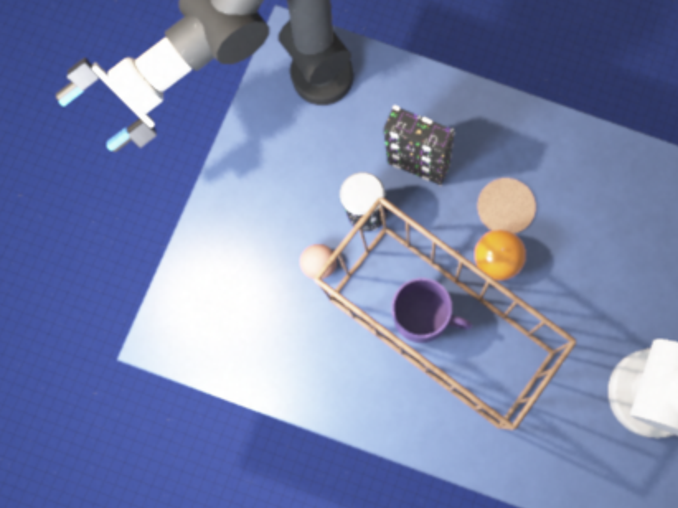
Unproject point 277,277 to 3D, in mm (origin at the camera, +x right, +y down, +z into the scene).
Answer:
(-94, 38, 1353)

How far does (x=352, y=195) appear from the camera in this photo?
124.2 cm

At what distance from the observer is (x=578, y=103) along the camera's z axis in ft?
7.173

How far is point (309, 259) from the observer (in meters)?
1.298

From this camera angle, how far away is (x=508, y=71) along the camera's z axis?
2222 mm

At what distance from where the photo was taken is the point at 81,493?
2108 mm

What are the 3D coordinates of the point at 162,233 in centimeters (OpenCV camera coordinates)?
(-44.7, -5.4, 222.0)

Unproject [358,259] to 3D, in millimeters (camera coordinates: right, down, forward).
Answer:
(34, 9, 1338)

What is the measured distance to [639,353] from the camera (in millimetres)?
1240

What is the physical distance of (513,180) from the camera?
1.344m

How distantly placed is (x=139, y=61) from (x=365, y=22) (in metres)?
1.311

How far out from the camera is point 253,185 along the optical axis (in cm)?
138.8

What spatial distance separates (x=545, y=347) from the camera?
1.281m
